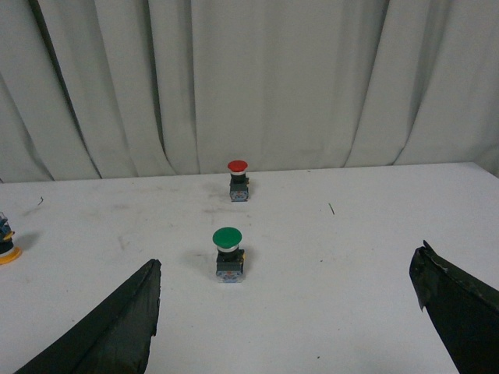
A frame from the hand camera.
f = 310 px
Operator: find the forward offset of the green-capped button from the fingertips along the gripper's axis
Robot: 241 millimetres
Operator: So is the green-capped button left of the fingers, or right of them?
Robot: left
